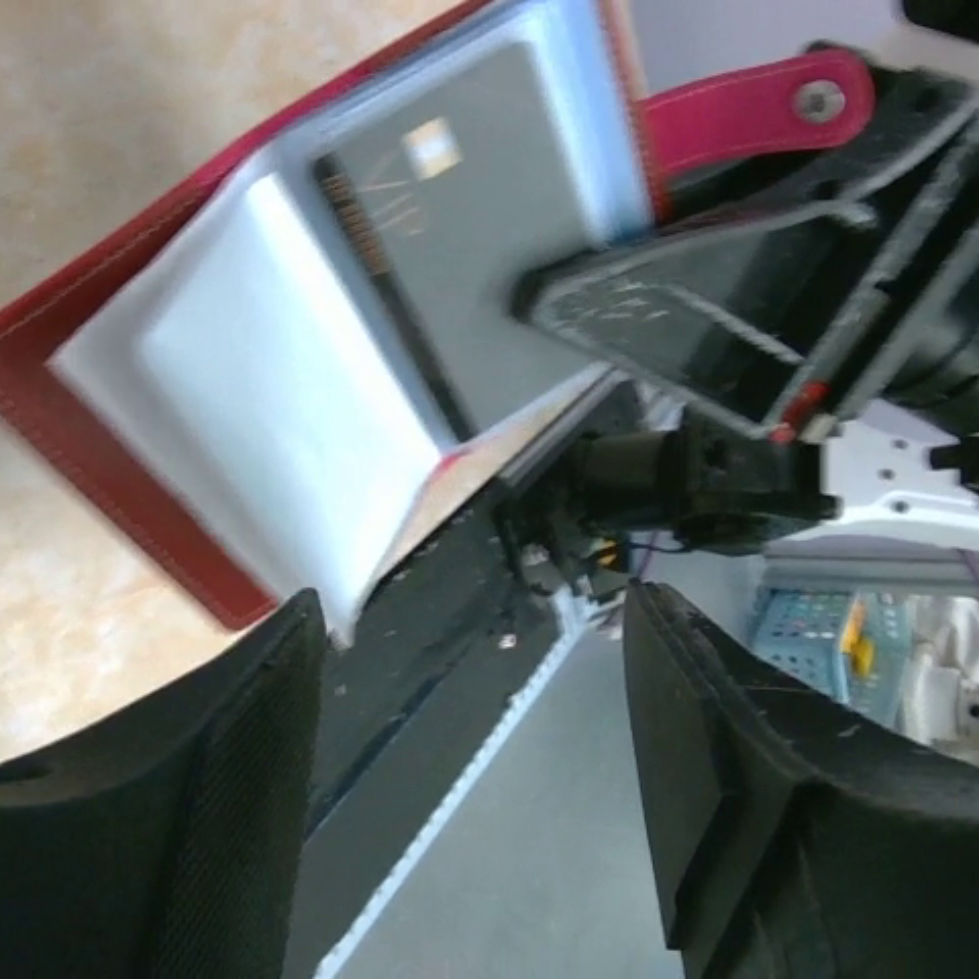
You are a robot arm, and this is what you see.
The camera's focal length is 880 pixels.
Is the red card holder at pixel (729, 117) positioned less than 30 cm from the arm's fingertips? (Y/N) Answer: Y
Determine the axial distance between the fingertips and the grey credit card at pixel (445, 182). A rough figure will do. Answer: ~10 cm
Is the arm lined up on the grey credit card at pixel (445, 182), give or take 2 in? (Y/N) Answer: Y
